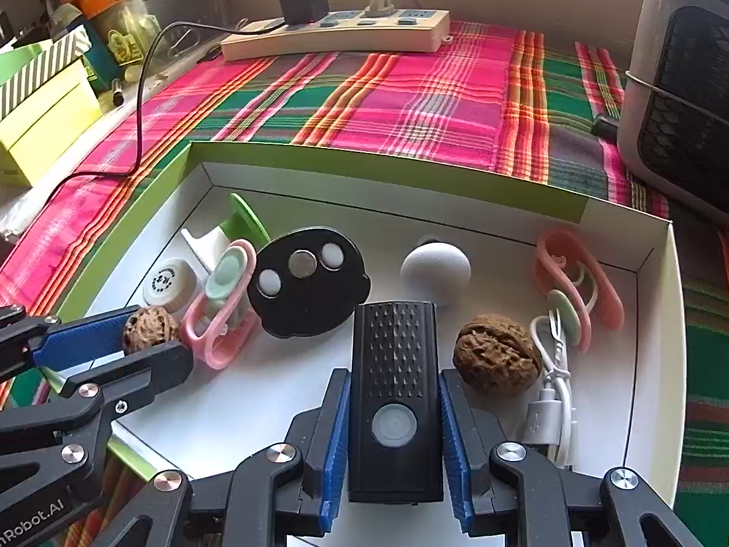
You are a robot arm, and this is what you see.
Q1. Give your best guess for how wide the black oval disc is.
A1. 4.5 cm

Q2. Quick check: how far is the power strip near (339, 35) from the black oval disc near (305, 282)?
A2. 29.4 cm

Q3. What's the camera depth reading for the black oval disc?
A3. 13.4 cm

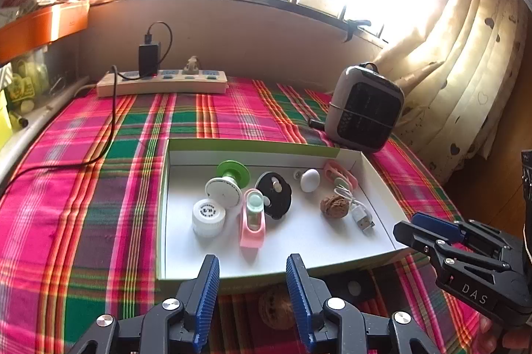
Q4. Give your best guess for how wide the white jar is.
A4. 2.6 cm

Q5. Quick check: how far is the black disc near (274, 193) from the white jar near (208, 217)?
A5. 6.7 cm

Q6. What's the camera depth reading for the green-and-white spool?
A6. 18.2 cm

